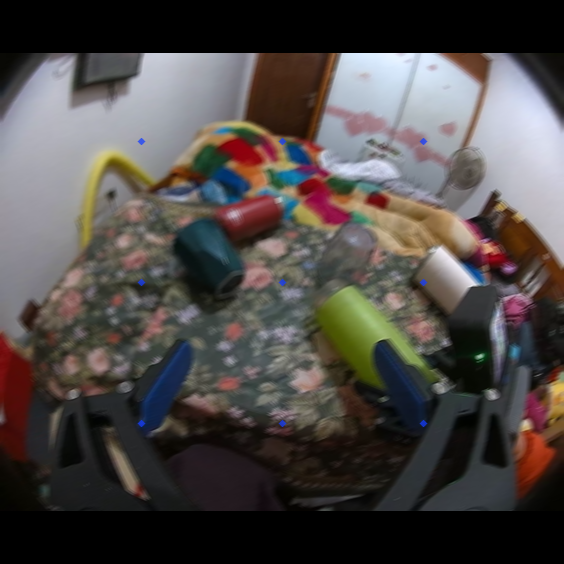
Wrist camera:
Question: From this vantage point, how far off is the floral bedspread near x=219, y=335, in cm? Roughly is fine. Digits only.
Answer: 24

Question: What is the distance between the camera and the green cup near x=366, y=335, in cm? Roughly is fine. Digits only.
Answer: 20

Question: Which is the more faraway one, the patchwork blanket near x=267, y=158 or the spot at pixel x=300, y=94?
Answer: spot at pixel x=300, y=94

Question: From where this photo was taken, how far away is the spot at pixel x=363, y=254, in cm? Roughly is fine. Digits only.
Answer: 27

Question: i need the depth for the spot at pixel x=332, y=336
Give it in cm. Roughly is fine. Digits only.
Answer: 23

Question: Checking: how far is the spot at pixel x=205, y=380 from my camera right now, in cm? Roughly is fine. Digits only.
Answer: 20

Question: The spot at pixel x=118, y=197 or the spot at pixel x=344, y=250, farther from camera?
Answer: spot at pixel x=118, y=197

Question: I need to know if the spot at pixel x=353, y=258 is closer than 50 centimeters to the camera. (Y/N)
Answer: Y.

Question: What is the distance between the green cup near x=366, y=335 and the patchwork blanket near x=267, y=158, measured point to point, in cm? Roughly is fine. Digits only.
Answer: 77

